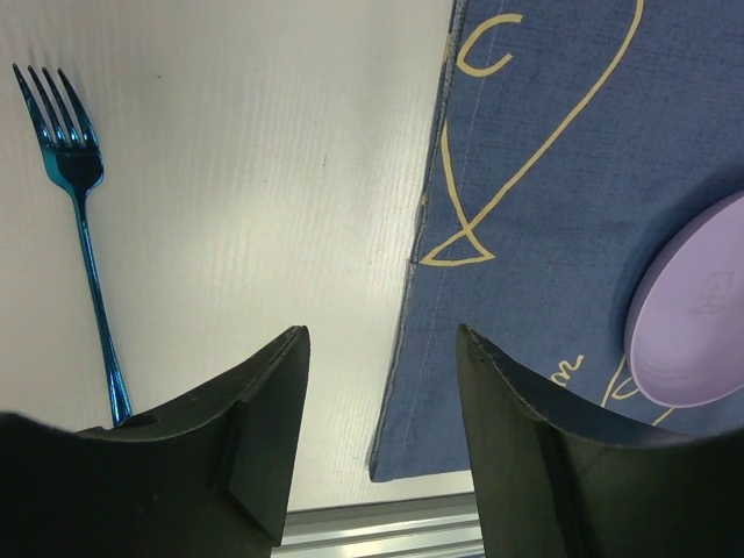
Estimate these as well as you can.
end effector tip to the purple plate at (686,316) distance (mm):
336
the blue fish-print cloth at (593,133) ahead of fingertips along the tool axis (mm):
165
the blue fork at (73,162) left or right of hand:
left
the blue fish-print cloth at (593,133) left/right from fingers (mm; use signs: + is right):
129
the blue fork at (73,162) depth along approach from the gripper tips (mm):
93
